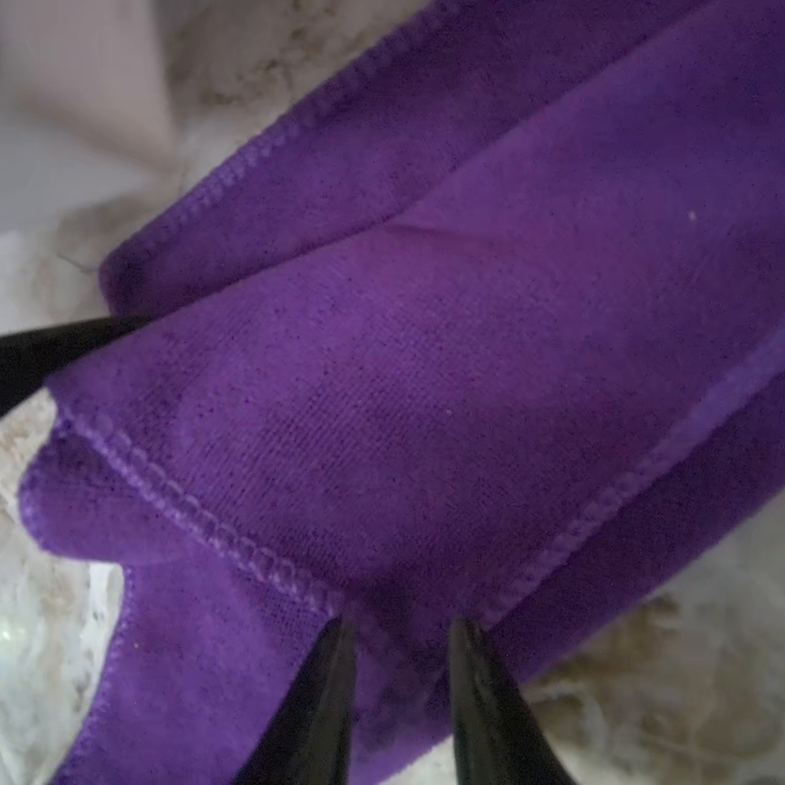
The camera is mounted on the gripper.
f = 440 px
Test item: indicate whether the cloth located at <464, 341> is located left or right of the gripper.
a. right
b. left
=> a.
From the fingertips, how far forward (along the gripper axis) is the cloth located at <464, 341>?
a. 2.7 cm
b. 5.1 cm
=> a.
